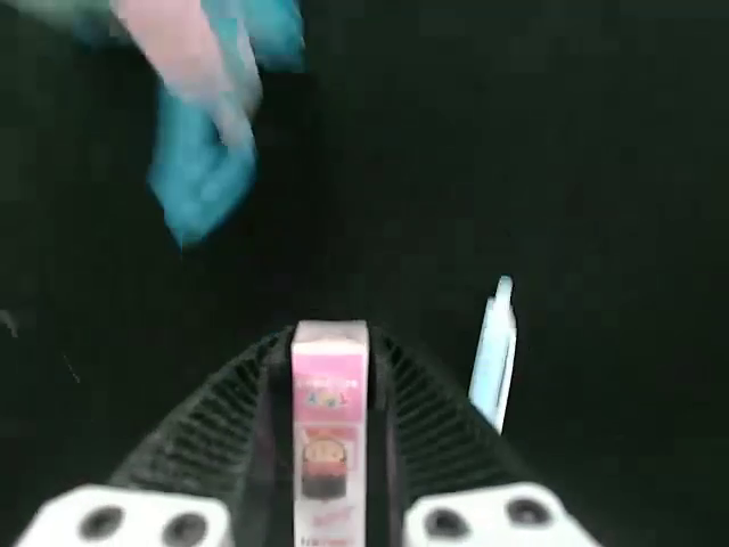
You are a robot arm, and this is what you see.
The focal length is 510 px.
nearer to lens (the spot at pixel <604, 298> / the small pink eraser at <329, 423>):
small pink eraser at <329, 423>
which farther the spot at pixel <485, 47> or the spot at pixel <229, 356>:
spot at pixel <485, 47>
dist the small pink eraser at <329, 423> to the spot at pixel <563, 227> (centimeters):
13.6
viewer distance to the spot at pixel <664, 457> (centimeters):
19.1
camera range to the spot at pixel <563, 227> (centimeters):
21.1
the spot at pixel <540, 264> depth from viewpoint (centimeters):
20.8
